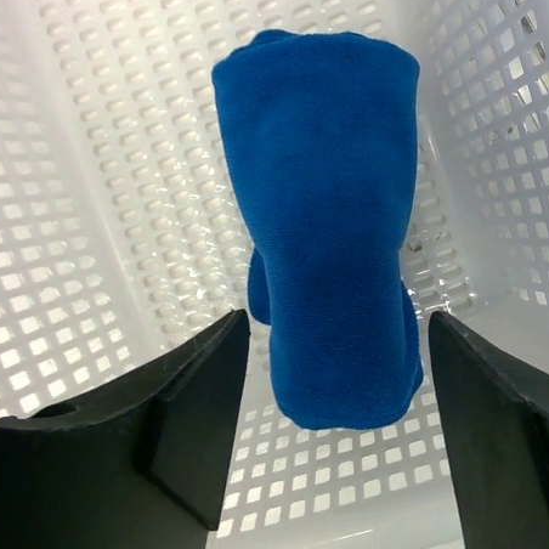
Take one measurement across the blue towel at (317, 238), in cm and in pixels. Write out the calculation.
Physical span ≈ 15.6 cm
Opposite edges: (315, 35), (320, 427)
Span in pixels = √((320 - 315)² + (427 - 35)²) = 392 px
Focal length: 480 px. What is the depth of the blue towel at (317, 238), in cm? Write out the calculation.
Distance from the camera = focal length · physical span / span in pixels = 480 · 15.6 / 392 = 19.1 cm
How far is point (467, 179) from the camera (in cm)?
24.1
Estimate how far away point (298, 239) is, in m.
0.189
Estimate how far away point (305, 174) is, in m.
0.188
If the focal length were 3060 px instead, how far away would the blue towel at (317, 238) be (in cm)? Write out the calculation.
Distance from the camera = focal length · physical span / span in pixels = 3060 · 15.6 / 392 = 121.8 cm
